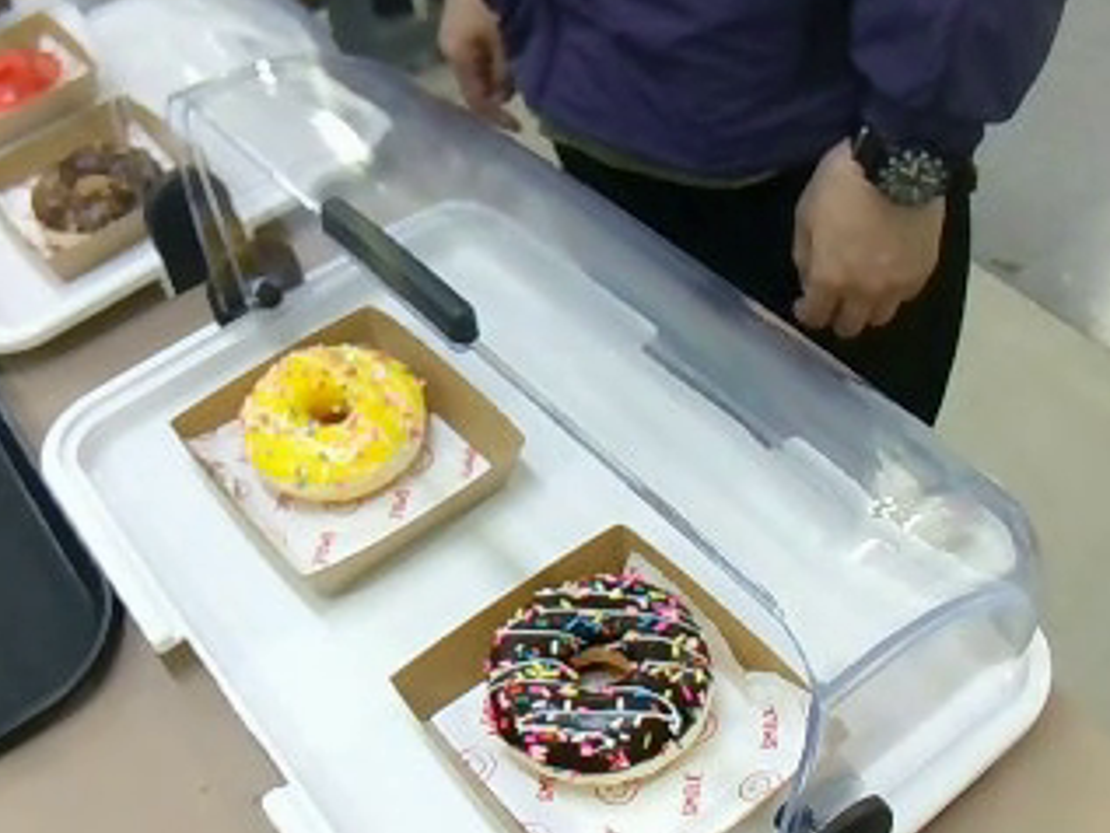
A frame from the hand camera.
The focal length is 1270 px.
**Question:** If the frame stays fixed, which way must the picture move to put the yellow donut in the centre, left or right?
**Answer:** right

**Question:** If a curtain were drawn across the photo starting from the right edge, would the yellow donut be hidden before the centre is?
**Answer:** no

